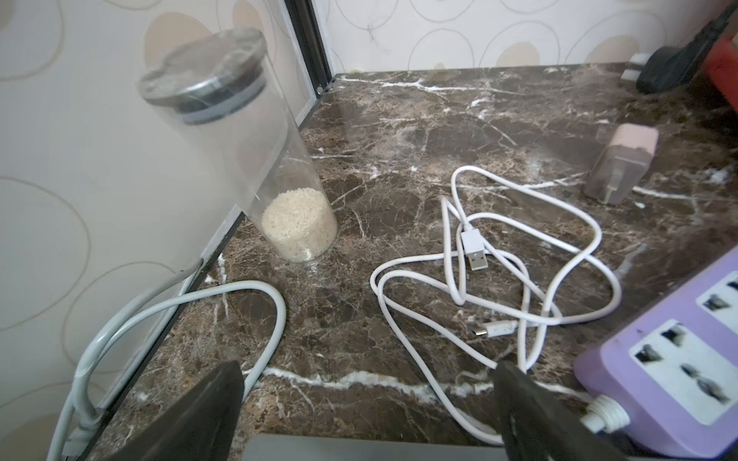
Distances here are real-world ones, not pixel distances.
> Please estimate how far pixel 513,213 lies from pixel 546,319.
Straight line: 103 millimeters.
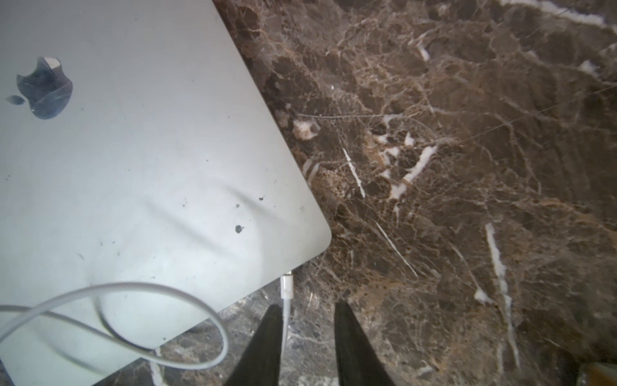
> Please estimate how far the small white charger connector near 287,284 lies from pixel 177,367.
Straight line: 90 millimeters.
